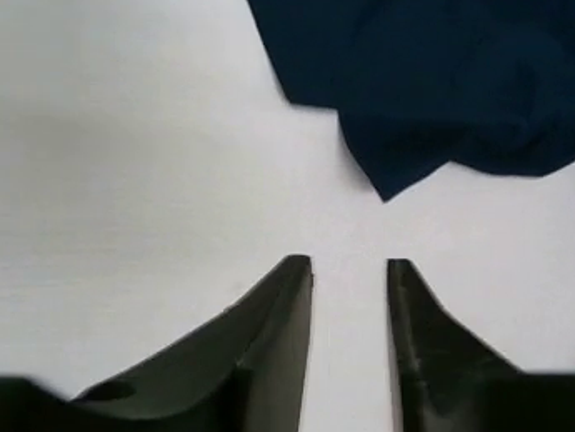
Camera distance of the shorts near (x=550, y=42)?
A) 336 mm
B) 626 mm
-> A
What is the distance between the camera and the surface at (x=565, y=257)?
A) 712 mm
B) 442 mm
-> B
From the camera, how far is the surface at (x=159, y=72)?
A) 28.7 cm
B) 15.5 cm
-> A
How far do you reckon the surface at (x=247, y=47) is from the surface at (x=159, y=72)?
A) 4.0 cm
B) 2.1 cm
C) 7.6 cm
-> A
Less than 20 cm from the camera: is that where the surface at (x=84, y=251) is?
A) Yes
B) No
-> B
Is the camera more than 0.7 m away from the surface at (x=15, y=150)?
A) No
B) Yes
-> A
